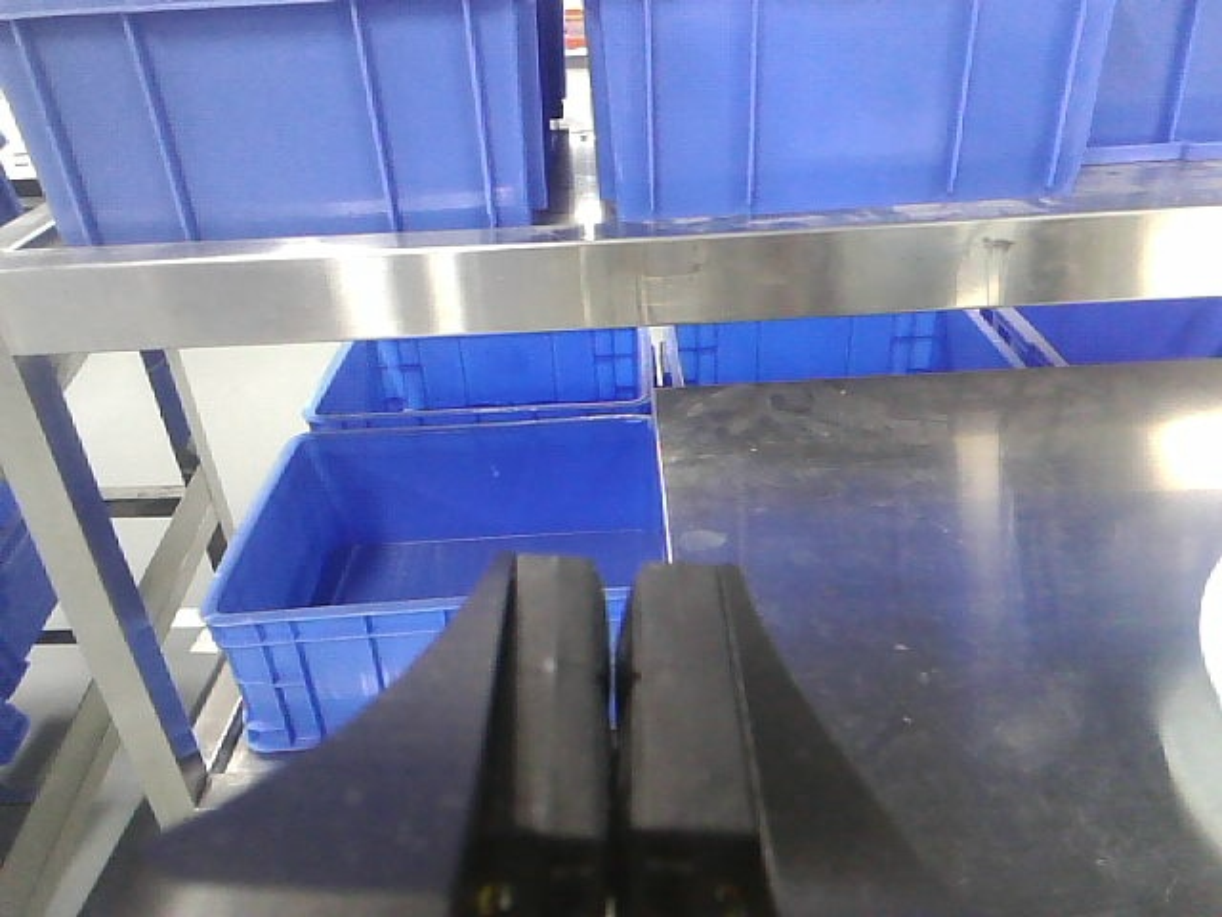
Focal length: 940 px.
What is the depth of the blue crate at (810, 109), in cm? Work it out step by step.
Physical size ~ 32.0 cm
Edges: (594, 109), (1091, 109)
Apparent size = 1091 - 594 = 497 px
Depth = focal length * physical size / apparent size = 940 * 32.0 / 497 = 60.5 cm
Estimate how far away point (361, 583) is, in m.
1.11
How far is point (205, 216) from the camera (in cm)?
62.3
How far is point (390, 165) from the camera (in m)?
0.61
